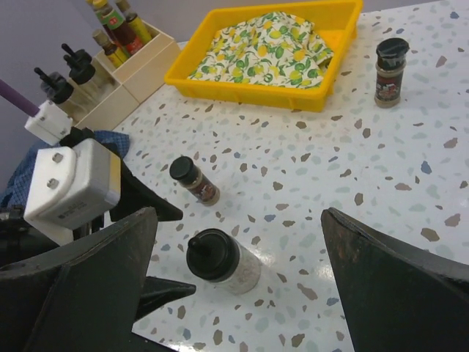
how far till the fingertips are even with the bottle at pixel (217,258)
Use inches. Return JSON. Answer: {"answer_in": 2.5}
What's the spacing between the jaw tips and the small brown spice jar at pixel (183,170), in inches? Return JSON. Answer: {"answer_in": 11.5}
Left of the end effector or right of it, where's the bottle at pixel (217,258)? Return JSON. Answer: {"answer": "left"}
